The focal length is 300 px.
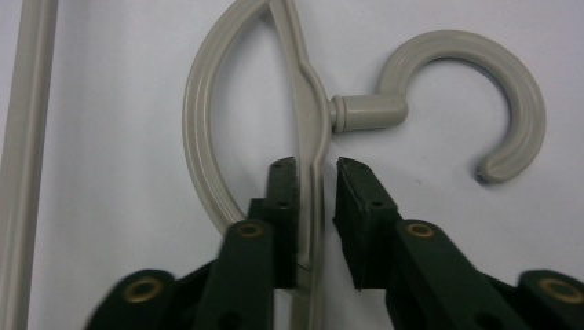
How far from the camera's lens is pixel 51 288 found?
0.346ft

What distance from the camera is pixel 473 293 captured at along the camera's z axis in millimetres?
51

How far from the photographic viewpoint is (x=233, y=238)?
64 millimetres

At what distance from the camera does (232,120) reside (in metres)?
0.12

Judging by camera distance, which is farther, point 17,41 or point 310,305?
point 17,41

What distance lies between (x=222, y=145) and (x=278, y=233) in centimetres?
5.7

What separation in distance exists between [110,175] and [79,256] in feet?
0.10

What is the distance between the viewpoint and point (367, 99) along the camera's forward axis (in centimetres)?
9.3

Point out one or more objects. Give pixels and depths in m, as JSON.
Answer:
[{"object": "hook stem", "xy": [369, 110], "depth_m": 0.092}, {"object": "round hook", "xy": [514, 76], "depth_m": 0.116}]

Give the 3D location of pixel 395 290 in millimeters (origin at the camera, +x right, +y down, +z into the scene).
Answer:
(23, 28, 66)

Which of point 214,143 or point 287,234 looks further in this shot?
point 214,143

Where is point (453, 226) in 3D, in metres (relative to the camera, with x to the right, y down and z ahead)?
(0.058, 0.022, 0.107)

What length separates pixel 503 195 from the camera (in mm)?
109

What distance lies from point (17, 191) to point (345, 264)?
10.4 cm

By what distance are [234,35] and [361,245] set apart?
0.249 feet

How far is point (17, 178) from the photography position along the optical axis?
91 mm

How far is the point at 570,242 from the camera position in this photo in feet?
0.34

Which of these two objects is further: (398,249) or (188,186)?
(188,186)
